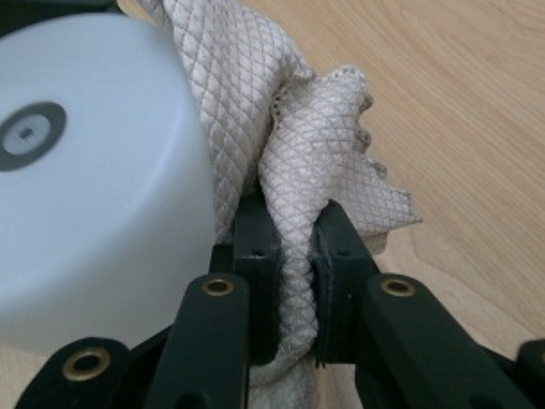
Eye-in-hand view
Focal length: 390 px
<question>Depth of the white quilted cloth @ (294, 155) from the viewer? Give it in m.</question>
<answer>About 0.091m</answer>
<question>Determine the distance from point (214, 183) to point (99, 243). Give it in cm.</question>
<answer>About 2.4cm</answer>
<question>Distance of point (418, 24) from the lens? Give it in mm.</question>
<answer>About 250mm</answer>
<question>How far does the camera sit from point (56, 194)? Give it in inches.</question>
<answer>About 2.9in</answer>
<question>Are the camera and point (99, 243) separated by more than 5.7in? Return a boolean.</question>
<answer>False</answer>
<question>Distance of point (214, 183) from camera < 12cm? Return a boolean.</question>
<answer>True</answer>
